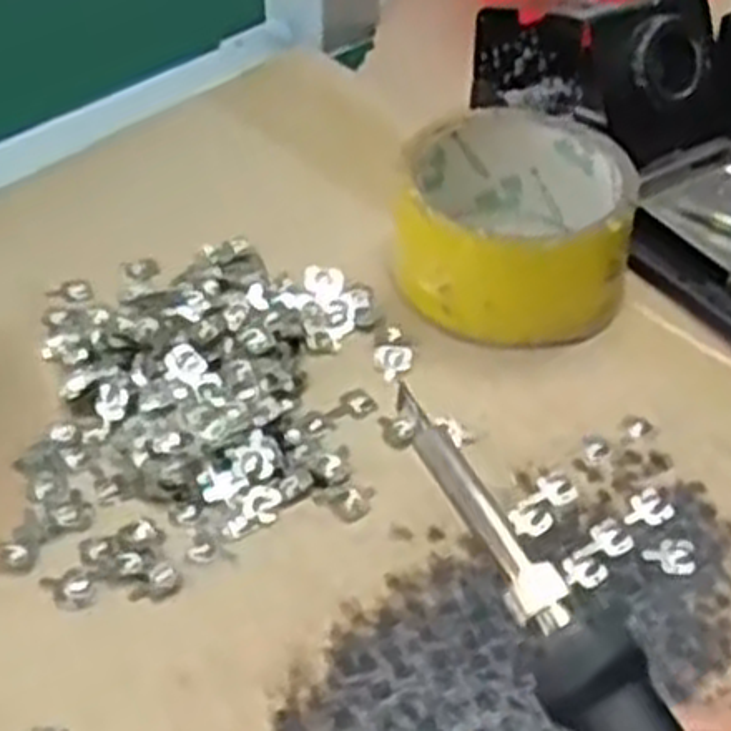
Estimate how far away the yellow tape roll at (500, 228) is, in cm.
46.5
